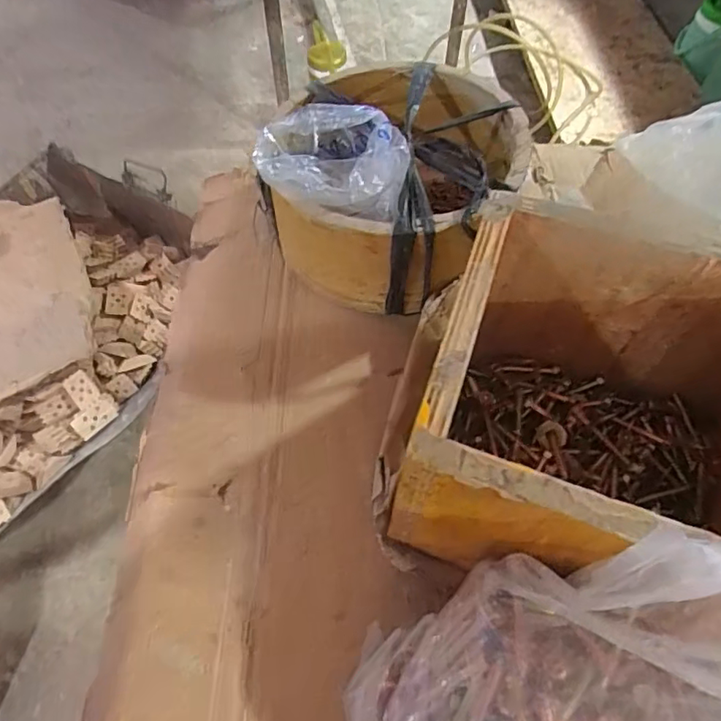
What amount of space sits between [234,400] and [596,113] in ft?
6.163

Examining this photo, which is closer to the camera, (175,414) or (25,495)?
(175,414)

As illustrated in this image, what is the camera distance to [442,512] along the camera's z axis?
0.306m

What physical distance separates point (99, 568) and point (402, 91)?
1115 mm

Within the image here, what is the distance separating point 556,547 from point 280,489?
20.7 cm

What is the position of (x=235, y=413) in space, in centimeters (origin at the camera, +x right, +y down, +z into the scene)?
(-10.4, 4.2, 45.4)

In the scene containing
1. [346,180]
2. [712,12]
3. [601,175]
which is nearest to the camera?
[346,180]

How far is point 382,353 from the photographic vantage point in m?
0.482

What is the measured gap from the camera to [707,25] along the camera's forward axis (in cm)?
208.2

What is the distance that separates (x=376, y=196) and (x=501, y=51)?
2.102 metres

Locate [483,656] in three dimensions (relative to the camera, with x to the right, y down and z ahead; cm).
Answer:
(5.8, 14.1, 28.7)

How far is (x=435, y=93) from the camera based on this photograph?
1.770 feet

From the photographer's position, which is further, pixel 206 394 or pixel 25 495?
pixel 25 495

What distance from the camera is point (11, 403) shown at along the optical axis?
1.203 m

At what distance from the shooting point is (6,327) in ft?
4.059

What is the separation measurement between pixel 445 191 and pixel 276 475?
0.325 meters

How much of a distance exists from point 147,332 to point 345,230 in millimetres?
1021

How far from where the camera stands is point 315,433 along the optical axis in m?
0.440

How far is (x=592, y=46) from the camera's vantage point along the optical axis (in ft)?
7.155

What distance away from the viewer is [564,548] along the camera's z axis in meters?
0.280

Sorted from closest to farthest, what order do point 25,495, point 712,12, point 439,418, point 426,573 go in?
point 439,418
point 426,573
point 25,495
point 712,12

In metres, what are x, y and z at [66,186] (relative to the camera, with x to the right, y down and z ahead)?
(-0.840, -0.496, 1.475)

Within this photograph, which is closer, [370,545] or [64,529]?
[370,545]
